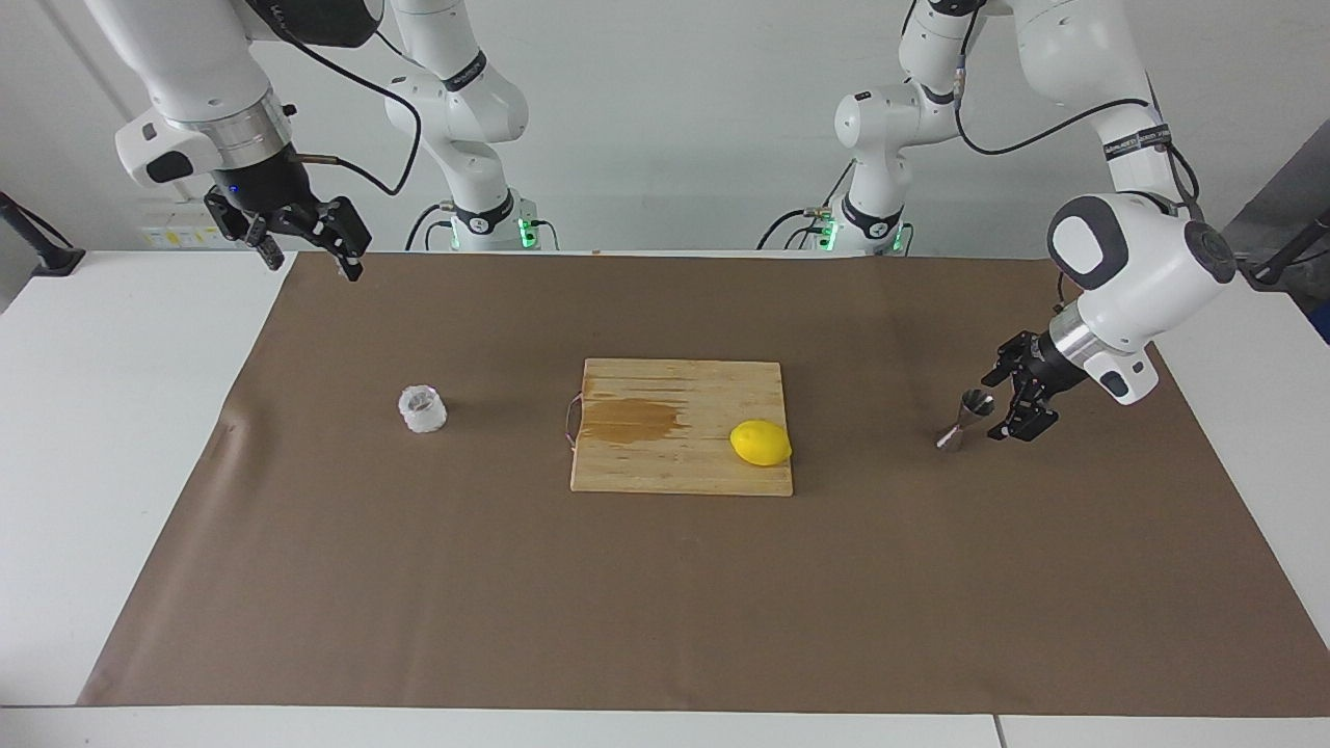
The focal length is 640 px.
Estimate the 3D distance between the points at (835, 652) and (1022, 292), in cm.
78.5
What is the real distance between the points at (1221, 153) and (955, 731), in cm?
193.4
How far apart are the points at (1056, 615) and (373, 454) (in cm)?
100.5
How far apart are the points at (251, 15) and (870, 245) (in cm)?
112.0
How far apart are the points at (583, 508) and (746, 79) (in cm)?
120.5
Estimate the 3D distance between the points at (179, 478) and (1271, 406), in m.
1.751
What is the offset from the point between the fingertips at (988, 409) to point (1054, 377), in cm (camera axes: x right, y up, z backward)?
1.2, 4.7, 13.5
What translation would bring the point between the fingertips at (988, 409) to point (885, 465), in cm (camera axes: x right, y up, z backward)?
-12.7, -9.0, -6.2
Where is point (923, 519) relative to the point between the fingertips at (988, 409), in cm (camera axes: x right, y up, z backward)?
-9.2, -16.1, -0.7
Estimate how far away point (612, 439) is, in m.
0.989
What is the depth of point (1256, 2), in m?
1.480
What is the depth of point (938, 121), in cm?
111.4
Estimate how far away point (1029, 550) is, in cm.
90.7
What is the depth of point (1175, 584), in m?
0.887
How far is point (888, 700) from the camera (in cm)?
78.8
